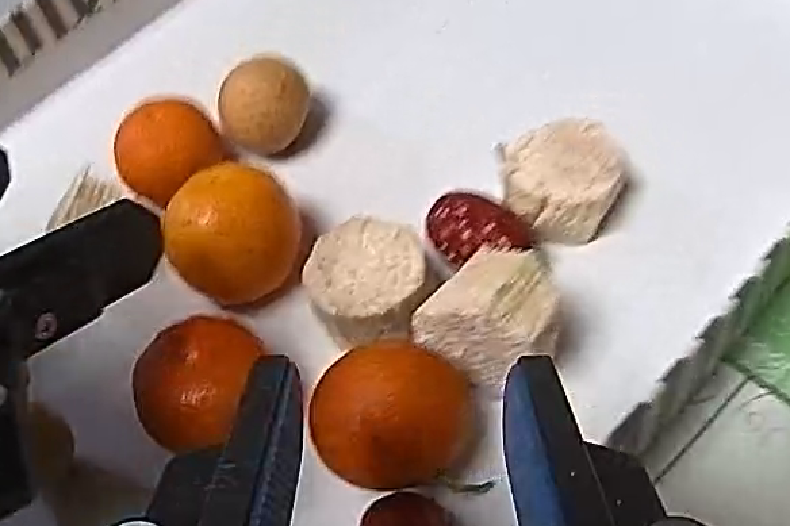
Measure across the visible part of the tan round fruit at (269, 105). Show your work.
Real size ≈ 2.6 cm
Endpoints: (219, 89), (308, 118)
Size in the image = √((308 − 219)² + (118 − 89)²) = 94 px
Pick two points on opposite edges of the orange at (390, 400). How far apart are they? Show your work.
Real size ≈ 2.9 cm
Endpoints: (390, 340), (390, 488)
Size in the image = 488 − 340 = 148 px
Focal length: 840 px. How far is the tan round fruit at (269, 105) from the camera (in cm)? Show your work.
Depth = focal length × real size ÷ size in the image = 840 × 2.6 ÷ 94 = 23.2 cm
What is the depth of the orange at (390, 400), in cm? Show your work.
Depth = focal length × real size ÷ size in the image = 840 × 2.9 ÷ 148 = 16.5 cm
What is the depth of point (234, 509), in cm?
8.3
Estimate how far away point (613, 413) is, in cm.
16.7
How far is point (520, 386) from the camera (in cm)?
11.1
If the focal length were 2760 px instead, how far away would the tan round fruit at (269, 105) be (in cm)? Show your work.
Depth = focal length × real size ÷ size in the image = 2760 × 2.6 ÷ 94 = 76.3 cm
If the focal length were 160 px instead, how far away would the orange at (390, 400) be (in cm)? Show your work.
Depth = focal length × real size ÷ size in the image = 160 × 2.9 ÷ 148 = 3.1 cm
